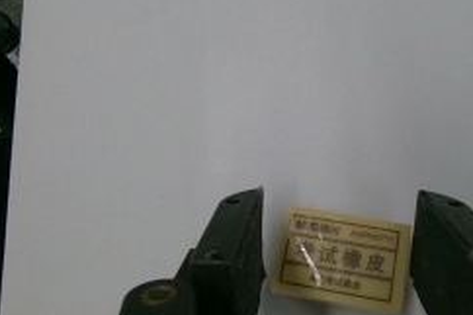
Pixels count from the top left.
how long is the thing, the small yellowish eraser at column 344, row 255
A. 1 centimeter B. 2 centimeters C. 3 centimeters
Answer: C
width of the small yellowish eraser at column 344, row 255?
A. 1 centimeter B. 2 centimeters
Answer: B
Need depth of the small yellowish eraser at column 344, row 255 from the camera.
A. 22 centimeters B. 11 centimeters
Answer: B
